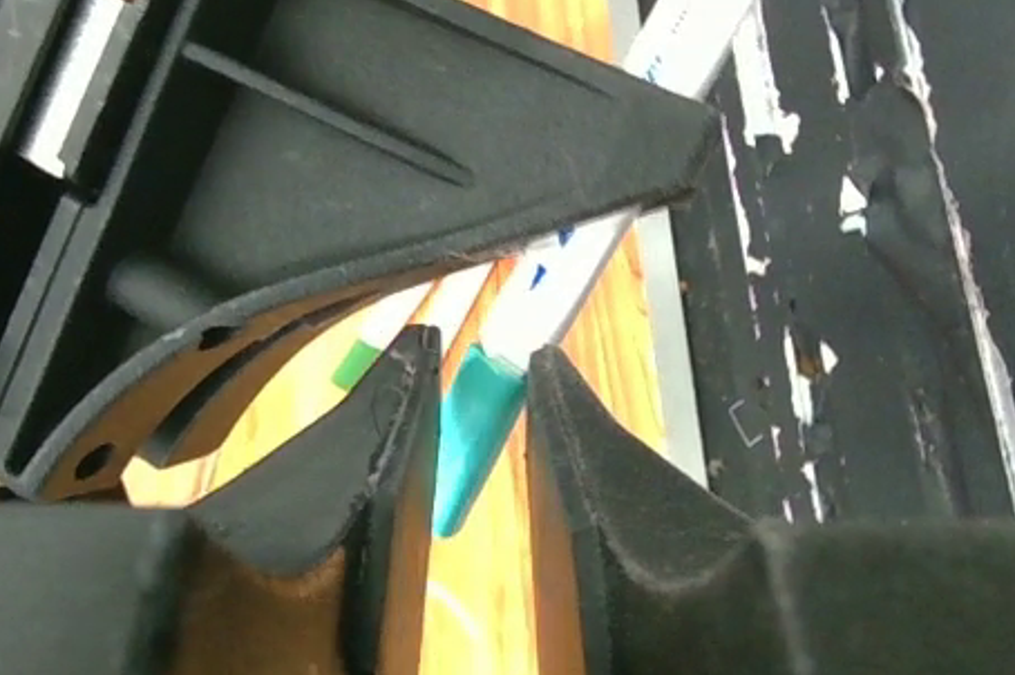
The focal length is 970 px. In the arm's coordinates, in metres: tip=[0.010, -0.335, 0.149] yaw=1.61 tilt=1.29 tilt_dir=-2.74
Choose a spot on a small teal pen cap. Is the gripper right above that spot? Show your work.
Small teal pen cap: pixel (486, 396)
Spot straight below the gripper: (497, 355)
Gap right in the image ≈ -0.002 m
Gap up in the image ≈ -0.007 m
Image right, in the arm's axes = (cos(yaw), sin(yaw)) = (cos(1.61), sin(1.61)) = (-0.039, 0.999)
Image up, in the arm's axes = (-sin(yaw), cos(yaw)) = (-0.999, -0.039)
Move = gap right × image right + gap up × image up = -0.002 × (-0.039, 0.999) + (-0.007) × (-0.999, -0.039) = (0.007, -0.002) m
Goal = tip + move = (0.010, -0.335) + (0.007, -0.002) = (0.017, -0.337) m
Distance to move = √(0.007² + (-0.002)²) = 0.007 m
Lined up (within 0.02 m)? 0.007 < 0.02, so yes
